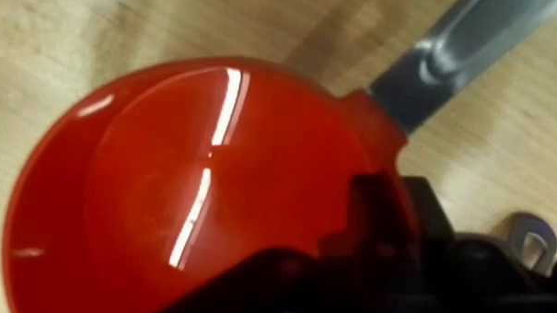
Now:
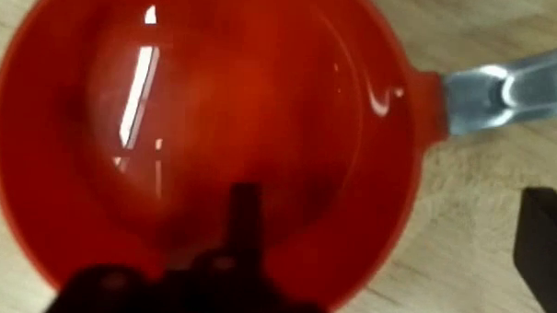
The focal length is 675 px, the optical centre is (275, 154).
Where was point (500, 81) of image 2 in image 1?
moved
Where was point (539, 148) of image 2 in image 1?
hidden
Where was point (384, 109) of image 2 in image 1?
moved
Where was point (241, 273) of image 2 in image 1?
on the gripper
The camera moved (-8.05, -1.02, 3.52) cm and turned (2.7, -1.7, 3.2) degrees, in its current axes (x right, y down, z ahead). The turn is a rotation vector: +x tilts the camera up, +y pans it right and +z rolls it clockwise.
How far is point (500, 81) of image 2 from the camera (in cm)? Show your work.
In image 1: it moved, so can't triangulate
Estimated depth ≈ 13.6 cm
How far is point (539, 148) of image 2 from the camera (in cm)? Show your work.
In image 1: hidden, so can't triangulate
Estimated depth ≈ 19.6 cm
